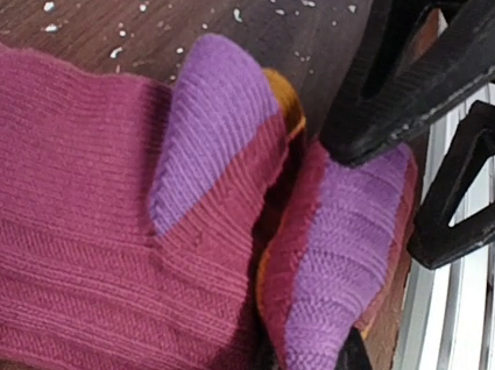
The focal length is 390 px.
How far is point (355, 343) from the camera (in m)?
0.078
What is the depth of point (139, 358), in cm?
7.4
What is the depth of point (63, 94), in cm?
8.7
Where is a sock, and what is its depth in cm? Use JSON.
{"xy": [329, 261], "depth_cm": 8.6}
